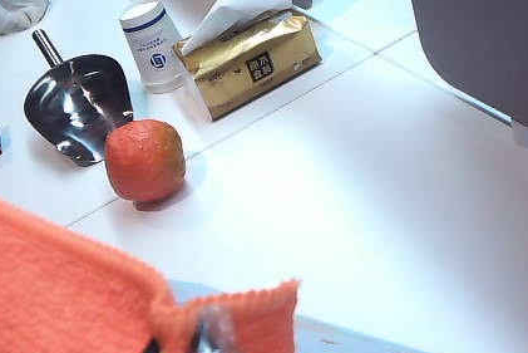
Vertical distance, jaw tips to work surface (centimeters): 22.9
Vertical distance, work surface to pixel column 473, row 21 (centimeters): 9.8
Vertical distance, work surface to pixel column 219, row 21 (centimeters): 8.2
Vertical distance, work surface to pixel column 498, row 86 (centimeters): 4.7
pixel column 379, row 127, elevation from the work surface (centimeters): 0.0
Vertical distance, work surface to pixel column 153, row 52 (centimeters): 5.1
